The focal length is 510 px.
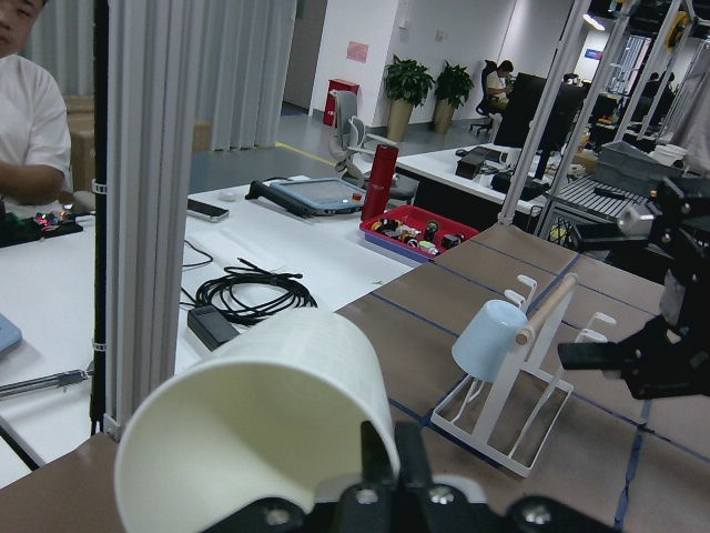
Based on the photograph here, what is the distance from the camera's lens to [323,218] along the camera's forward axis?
145.7 centimetres

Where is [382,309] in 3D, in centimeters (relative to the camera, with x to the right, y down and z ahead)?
(4.2, 7.0, 89.5)

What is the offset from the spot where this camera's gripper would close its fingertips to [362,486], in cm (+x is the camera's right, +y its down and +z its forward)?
(-1.1, -0.9, -4.5)

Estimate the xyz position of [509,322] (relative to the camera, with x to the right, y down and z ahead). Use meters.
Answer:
(0.172, 0.061, 0.582)

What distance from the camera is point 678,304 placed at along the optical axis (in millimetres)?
308

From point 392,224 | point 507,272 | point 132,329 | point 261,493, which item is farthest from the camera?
point 392,224

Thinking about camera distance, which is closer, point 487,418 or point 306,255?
point 487,418

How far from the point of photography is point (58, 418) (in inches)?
24.95

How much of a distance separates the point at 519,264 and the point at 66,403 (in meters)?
0.971

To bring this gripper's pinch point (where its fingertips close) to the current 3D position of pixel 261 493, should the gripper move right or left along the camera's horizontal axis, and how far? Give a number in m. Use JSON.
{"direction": "left", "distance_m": 0.046}

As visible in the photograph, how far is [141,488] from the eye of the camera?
14.6 cm

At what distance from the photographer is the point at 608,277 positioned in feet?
4.166

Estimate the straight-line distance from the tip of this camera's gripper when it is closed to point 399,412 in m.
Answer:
0.515

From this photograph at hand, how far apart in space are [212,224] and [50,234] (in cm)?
34.7

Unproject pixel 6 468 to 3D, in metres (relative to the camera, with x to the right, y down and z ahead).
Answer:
(-0.381, 0.216, 0.554)

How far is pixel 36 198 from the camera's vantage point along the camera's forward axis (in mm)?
1304

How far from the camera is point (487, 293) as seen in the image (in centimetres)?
104.3

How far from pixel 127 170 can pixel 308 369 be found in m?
0.335

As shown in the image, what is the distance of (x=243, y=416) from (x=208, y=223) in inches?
44.38

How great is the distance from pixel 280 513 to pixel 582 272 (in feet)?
4.217

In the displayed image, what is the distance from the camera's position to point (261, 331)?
0.174 metres

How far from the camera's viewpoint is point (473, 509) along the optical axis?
11.1 centimetres

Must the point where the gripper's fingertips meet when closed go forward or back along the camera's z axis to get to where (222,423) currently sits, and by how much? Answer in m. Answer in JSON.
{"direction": "forward", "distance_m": 0.024}

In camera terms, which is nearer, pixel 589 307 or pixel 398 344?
pixel 398 344

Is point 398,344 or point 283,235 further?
point 283,235

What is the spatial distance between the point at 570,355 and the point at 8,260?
38.65 inches

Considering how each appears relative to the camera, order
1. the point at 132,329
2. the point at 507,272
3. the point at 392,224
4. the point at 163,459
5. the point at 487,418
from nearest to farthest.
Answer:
the point at 163,459, the point at 132,329, the point at 487,418, the point at 507,272, the point at 392,224
